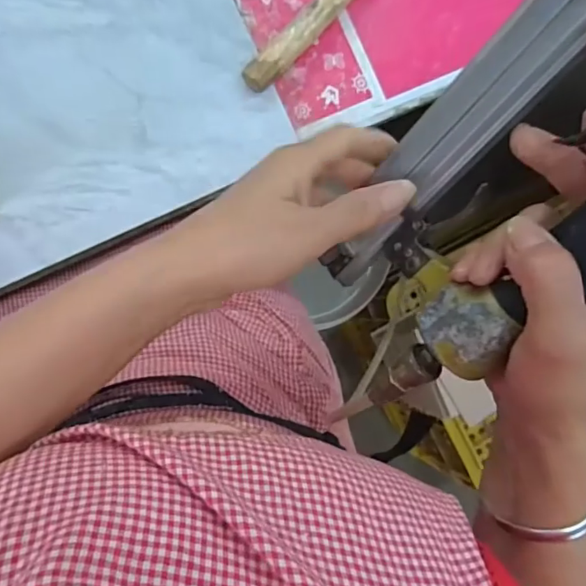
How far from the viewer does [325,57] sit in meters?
0.42

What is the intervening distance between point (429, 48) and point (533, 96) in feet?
0.72

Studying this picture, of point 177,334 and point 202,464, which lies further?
point 177,334

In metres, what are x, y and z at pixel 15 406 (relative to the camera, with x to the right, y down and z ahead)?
(-0.131, 0.054, 0.236)

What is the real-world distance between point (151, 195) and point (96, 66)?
104mm

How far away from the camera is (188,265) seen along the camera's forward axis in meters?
0.24

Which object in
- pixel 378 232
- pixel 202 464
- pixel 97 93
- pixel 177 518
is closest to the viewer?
pixel 177 518

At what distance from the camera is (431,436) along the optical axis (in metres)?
0.64

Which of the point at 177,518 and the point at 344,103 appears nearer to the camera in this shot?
the point at 177,518

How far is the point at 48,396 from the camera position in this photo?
24.3 cm

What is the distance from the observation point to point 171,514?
0.18m

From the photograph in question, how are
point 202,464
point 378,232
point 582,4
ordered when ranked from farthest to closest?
1. point 378,232
2. point 582,4
3. point 202,464

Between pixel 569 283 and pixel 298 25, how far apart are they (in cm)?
29.0

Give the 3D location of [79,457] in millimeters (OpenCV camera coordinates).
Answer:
(-84, 65, 199)

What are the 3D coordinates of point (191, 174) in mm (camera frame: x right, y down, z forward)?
(-78, -91, 389)

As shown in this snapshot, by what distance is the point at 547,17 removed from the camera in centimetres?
24.3

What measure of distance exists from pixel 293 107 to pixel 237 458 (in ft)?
0.99

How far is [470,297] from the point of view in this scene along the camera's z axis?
258mm

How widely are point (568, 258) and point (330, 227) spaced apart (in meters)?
0.10

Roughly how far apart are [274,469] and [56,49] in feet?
1.14

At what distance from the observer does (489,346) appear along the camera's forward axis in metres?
0.25

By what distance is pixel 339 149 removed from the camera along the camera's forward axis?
0.29 m
